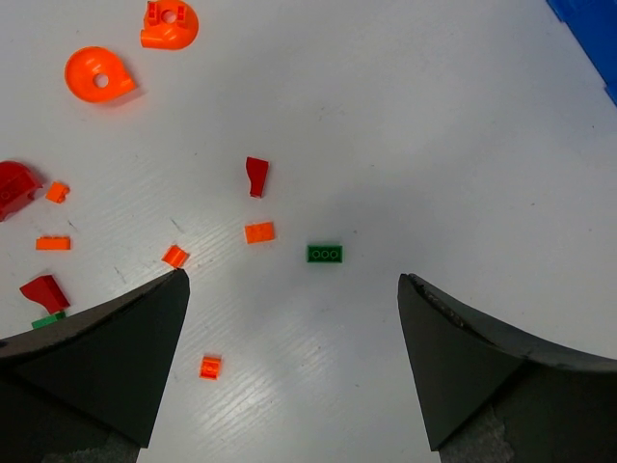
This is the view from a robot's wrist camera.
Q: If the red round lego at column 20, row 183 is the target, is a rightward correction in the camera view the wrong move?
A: yes
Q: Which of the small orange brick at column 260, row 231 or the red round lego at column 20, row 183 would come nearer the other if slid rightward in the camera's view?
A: the red round lego
